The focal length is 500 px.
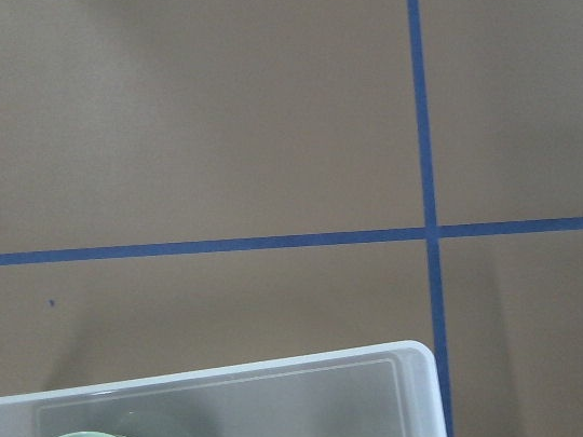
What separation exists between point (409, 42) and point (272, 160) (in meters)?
0.16

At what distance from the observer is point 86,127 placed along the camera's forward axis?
1.502ft

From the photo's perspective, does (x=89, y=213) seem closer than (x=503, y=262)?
No

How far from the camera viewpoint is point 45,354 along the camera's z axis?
1.372 feet

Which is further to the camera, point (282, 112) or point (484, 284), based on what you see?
point (282, 112)

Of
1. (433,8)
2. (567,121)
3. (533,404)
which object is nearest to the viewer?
(533,404)

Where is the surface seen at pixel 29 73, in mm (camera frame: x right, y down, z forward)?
(-241, -133, 476)

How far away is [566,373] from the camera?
0.37m

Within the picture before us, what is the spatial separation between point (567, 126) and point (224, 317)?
323 mm

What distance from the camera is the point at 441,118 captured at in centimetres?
42.2

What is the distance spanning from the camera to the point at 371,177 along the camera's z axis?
0.42 meters

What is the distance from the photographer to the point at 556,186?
15.71 inches

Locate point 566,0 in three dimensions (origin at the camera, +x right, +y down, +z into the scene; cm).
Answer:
(23.8, -18.9, 43.1)

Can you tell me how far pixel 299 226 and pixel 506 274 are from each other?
17.0 centimetres

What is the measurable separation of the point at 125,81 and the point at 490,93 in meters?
0.32

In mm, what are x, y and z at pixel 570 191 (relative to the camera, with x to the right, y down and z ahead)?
(225, -22, 397)

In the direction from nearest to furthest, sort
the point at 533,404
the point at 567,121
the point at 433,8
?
the point at 533,404
the point at 567,121
the point at 433,8

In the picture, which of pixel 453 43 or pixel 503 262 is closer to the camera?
pixel 503 262

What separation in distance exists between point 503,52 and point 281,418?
0.35m

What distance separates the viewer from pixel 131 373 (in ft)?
1.33

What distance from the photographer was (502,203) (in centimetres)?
40.1

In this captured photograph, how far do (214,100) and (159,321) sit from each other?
195 millimetres

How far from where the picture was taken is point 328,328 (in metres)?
0.40
